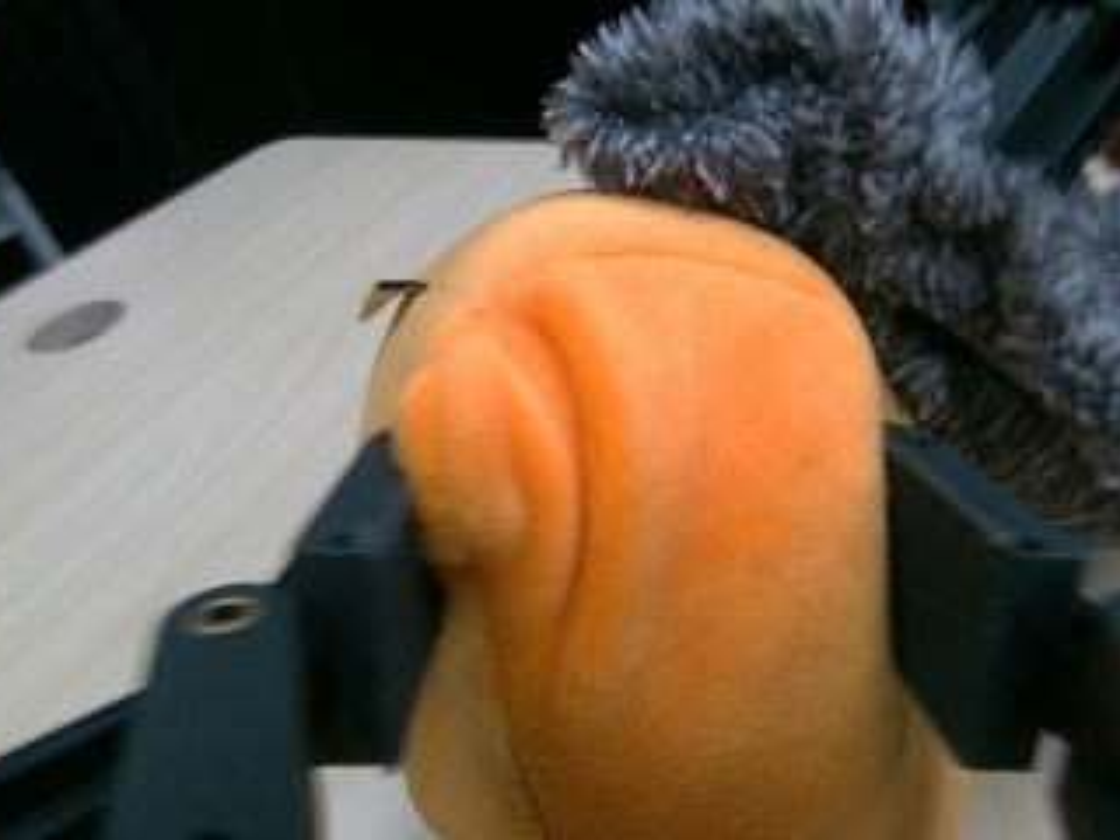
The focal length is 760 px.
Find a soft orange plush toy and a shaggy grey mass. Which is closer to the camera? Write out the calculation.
Soft orange plush toy: pixel (624, 390), depth ≈ 8.0 cm
Shaggy grey mass: pixel (1093, 323), depth ≈ 10.5 cm
Comparison: 8.0 < 10.5
Answer: soft orange plush toy
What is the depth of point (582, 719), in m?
0.079
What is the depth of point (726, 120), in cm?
11.0
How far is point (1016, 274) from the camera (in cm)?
10.9
